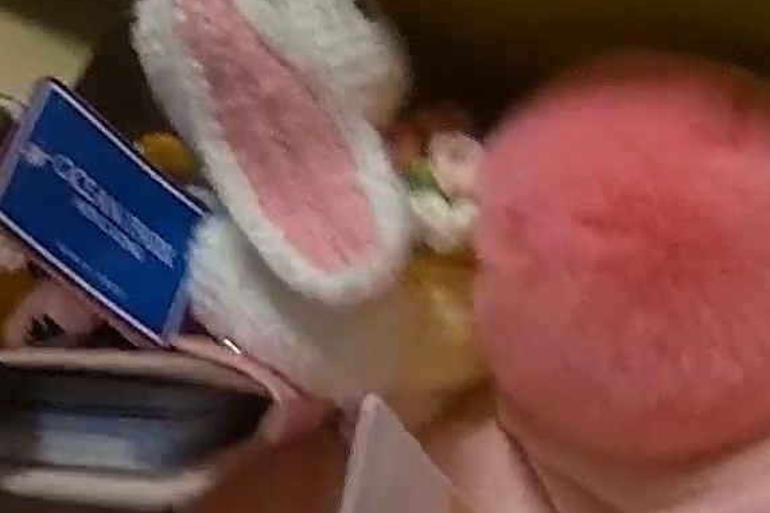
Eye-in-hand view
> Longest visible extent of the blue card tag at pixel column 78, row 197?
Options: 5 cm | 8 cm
5 cm
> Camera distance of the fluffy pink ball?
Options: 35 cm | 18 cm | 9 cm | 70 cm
18 cm
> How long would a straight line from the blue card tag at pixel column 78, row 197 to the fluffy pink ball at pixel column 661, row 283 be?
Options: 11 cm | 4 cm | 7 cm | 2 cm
11 cm
